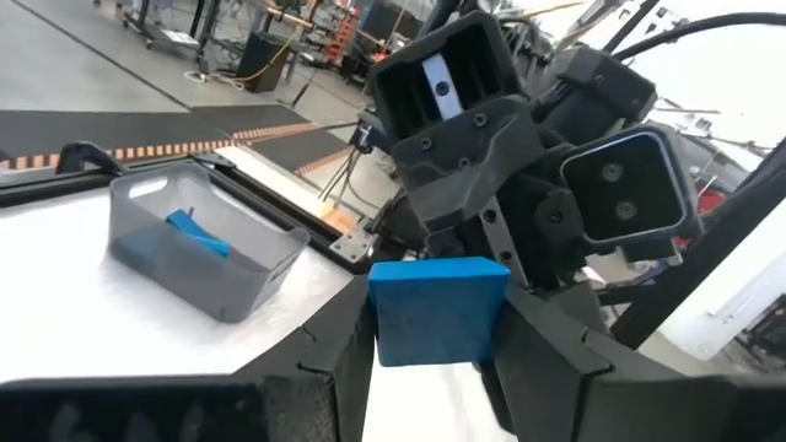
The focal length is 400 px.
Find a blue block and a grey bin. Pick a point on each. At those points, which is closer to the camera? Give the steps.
Blue block: at (435, 296), depth ≈ 8.7 cm
Grey bin: at (230, 283), depth ≈ 41.4 cm
Compare the depths: 8.7 < 41.4
Closer: blue block
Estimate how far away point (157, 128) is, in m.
2.421
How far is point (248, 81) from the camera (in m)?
3.840
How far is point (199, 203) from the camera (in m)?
0.539
